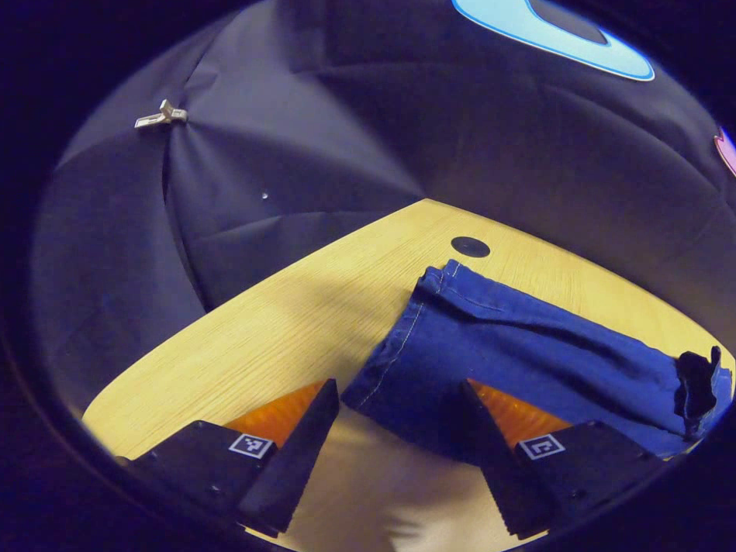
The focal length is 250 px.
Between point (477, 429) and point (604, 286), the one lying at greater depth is point (604, 286).
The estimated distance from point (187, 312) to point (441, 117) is 24.3in.
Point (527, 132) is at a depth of 8.6in.
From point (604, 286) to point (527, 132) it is 10.8in.
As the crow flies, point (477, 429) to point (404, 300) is 5.4in.
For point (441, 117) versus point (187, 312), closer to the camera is point (441, 117).
